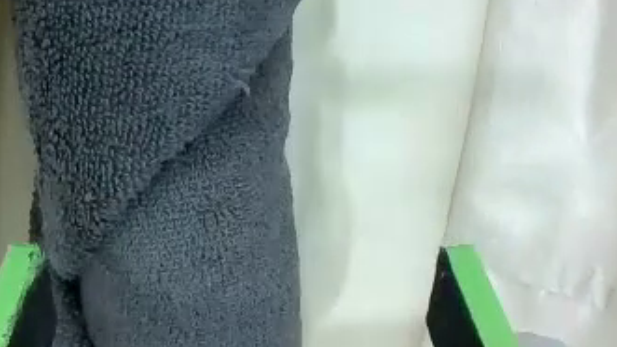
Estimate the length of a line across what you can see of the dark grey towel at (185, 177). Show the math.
Physical size ≈ 6.7 cm
Edge pixels: (36, 177), (289, 177)
Size in the image = 289 - 36 = 253 px
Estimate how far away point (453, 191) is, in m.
0.267
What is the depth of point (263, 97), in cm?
17.0
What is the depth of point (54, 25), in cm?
15.6
